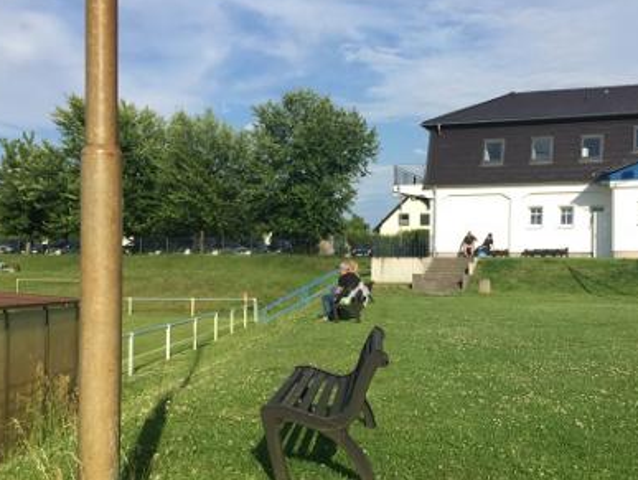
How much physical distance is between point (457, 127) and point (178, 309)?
63.4 feet

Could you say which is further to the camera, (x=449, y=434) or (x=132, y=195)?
(x=132, y=195)

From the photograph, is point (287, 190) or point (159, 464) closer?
point (159, 464)

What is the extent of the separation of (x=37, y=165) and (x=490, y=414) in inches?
2210

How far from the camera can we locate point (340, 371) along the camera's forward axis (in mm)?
9881

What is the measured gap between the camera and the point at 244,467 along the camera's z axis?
5.39 metres

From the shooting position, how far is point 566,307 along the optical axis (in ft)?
72.7

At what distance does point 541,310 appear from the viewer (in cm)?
2055

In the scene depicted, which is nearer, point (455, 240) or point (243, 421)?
point (243, 421)

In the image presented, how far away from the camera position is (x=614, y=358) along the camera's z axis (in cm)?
1044

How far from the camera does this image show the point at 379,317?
60.3 feet

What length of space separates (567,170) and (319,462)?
37300mm

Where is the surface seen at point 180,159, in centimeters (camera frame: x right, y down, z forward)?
(-1042, -608, 5796)

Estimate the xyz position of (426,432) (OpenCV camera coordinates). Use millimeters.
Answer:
(903, 1627, 6239)

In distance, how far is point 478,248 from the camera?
1576 inches

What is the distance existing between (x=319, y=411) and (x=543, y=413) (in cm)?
267

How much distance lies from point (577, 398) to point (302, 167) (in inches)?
1881

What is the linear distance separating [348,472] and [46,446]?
3.01m

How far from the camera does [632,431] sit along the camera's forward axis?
6.13 meters

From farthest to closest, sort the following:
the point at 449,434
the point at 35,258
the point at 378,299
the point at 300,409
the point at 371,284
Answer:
the point at 35,258
the point at 371,284
the point at 378,299
the point at 449,434
the point at 300,409

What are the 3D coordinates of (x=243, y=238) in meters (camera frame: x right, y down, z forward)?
(-5.98, -0.11, 60.24)

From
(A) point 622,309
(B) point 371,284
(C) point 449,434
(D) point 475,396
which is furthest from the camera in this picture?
(B) point 371,284

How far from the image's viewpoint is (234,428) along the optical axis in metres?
6.52
